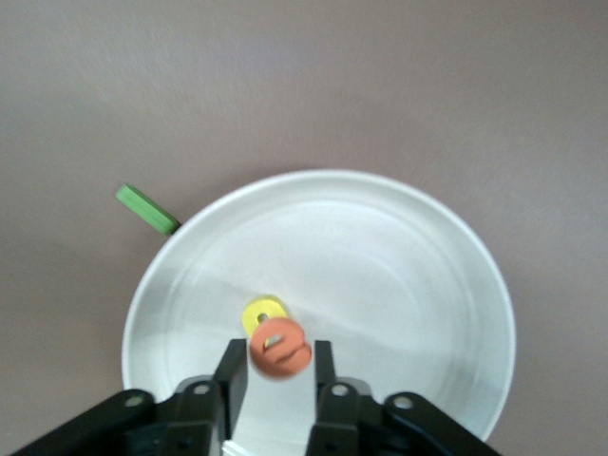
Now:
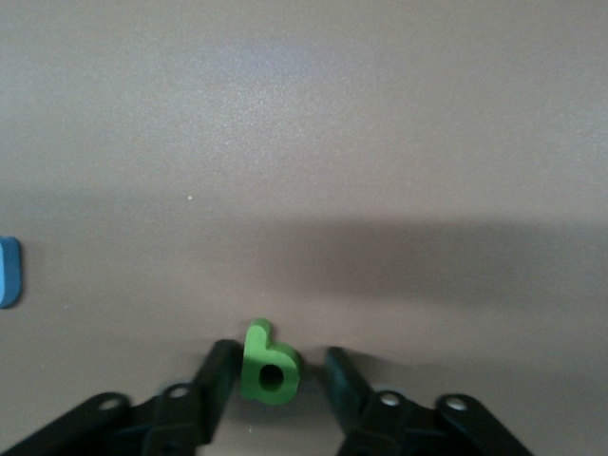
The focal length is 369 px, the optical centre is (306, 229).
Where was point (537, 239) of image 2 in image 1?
[16, 191]
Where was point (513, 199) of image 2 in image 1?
[2, 157]
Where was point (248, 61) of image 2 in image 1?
out of view
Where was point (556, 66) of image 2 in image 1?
[45, 72]
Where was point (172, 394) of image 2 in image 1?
on the gripper
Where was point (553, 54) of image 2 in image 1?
[43, 62]
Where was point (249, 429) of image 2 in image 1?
out of view
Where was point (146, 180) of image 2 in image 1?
out of view
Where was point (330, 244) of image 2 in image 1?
out of view
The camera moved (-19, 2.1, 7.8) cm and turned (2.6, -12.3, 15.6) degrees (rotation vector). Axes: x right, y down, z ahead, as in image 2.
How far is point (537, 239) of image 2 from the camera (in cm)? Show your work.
Same point in image 1: (16, 191)
Lens distortion: small
Without the rotation = (16, 191) rotated by (-2.6, 12.3, -15.6) degrees = (129, 271)
Shift in x = 129 - 537 = -408 px
Pixels from centre = 129 - 306 = -177 px
Depth = (focal length * move right - pixels from centre * move ahead) / shift = (369 * (-19) - (-177) * 7.8) / (-408) = (-7011 - (-1380.6)) / (-408) = -5630.4 / (-408) = 13.8 cm
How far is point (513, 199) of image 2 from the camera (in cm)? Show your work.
Same point in image 1: (2, 157)
Lens distortion: small
Without the rotation = (2, 157) rotated by (-2.6, 12.3, -15.6) degrees = (112, 245)
Shift in x = 112 - 513 = -401 px
Pixels from centre = 112 - 306 = -194 px
Depth = (focal length * move right - pixels from centre * move ahead) / shift = (369 * (-19) - (-194) * 7.8) / (-401) = (-7011 - (-1513.2)) / (-401) = -5497.8 / (-401) = 13.7 cm
